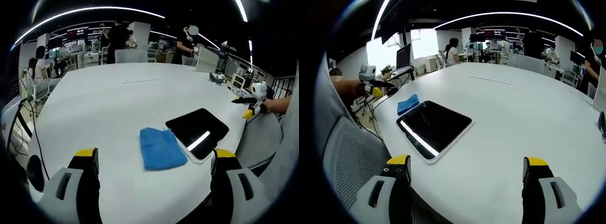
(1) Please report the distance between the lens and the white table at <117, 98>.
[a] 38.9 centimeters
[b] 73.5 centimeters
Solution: a
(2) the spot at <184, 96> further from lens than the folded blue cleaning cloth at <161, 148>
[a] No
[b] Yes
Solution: b
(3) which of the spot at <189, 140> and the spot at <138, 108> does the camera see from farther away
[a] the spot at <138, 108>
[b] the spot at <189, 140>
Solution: a
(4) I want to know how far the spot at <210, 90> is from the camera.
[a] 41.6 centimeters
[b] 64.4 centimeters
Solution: b
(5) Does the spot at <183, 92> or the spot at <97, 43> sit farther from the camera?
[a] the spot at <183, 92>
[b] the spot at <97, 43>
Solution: b
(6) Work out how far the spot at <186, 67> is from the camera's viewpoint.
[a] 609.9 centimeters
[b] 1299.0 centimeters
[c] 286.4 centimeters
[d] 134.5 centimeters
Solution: d
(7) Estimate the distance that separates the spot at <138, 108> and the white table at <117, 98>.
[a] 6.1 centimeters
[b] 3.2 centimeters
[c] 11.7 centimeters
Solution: c
